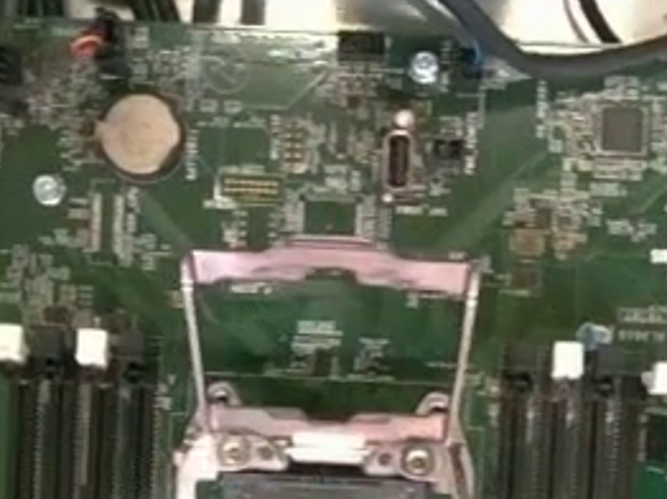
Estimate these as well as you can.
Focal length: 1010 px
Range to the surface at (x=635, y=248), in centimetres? The depth is 26.0 cm.
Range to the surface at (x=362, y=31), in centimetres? The depth is 26.7 cm.
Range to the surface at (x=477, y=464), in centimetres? The depth is 25.4 cm.
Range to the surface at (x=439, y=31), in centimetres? The depth is 28.1 cm.
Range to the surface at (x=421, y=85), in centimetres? The depth is 26.6 cm.
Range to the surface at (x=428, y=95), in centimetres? The depth is 26.6 cm.
